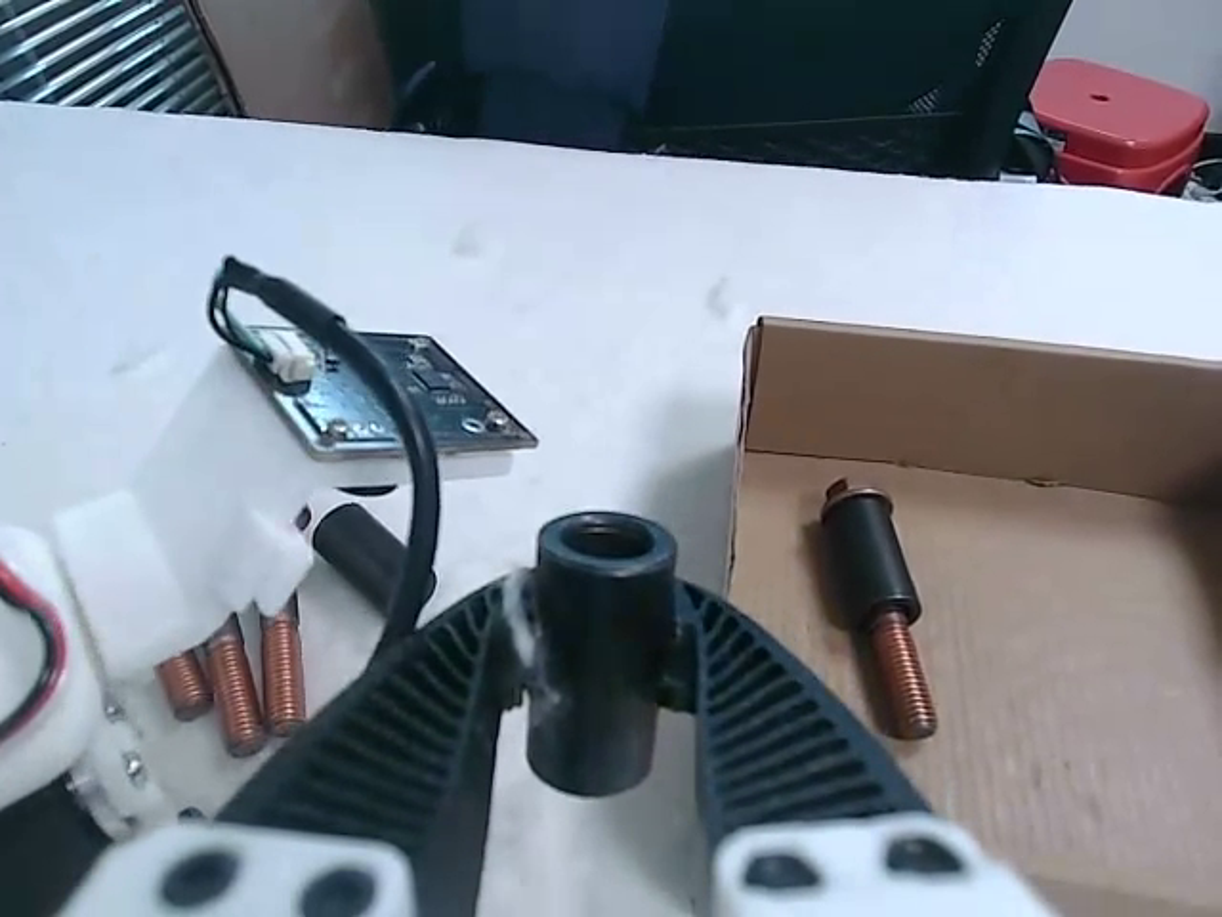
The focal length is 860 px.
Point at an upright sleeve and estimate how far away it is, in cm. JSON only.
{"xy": [606, 572], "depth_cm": 11.2}
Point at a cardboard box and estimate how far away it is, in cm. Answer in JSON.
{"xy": [993, 411], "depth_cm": 30.3}
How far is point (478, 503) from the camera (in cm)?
32.0
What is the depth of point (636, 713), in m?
0.123
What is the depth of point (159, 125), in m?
0.514
